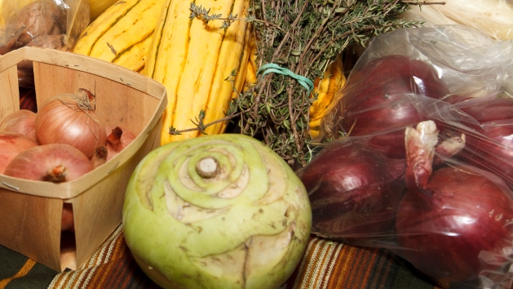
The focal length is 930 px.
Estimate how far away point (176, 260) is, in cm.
53.9
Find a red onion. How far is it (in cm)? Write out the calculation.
Location: (453, 216)
Edges: (407, 131), (493, 273)
Size in the image = sqrt((493 - 407)^2 + (273 - 131)^2) = 166 px
Real size: about 10.2 cm
Depth = focal length * real size / size in the image = 930 * 10.2 / 166 = 57.1 cm
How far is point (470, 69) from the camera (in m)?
0.66
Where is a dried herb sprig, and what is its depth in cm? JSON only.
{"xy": [311, 1], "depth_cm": 65.3}
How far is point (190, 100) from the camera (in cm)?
67.1
